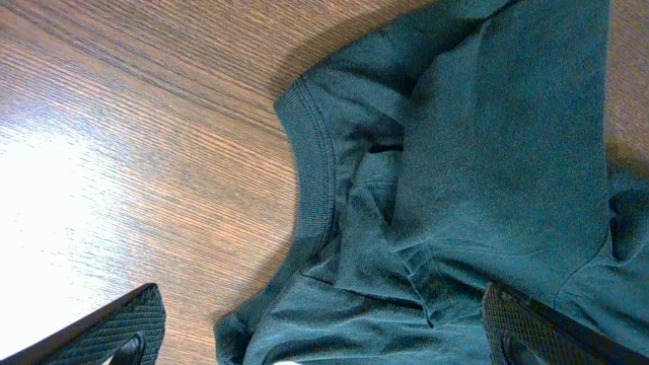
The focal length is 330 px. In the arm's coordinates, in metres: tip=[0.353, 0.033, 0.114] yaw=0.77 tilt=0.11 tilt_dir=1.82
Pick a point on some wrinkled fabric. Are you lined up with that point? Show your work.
Wrinkled fabric: at (462, 196)
Going straight down, the gripper lands at: (313, 170)
Gap right in the picture ≈ 0.087 m
Gap up in the picture ≈ -0.009 m
Picture right, in the arm's axes = (cos(yaw), sin(yaw)) = (cos(0.77), sin(0.77)) = (0.718, 0.696)
Picture up, in the arm's axes = (-sin(yaw), cos(yaw)) = (-0.696, 0.718)
Move = gap right × picture right + gap up × picture up = 0.087 × (0.718, 0.696) + (-0.009) × (-0.696, 0.718) = (0.069, 0.054) m
Target = tip + move = (0.353, 0.033) + (0.069, 0.054) = (0.422, 0.087) m
Length of the move = √(0.069² + 0.054²) = 0.088 m
Lined up (within 0.02 m)? 0.088 ≥ 0.02, so no
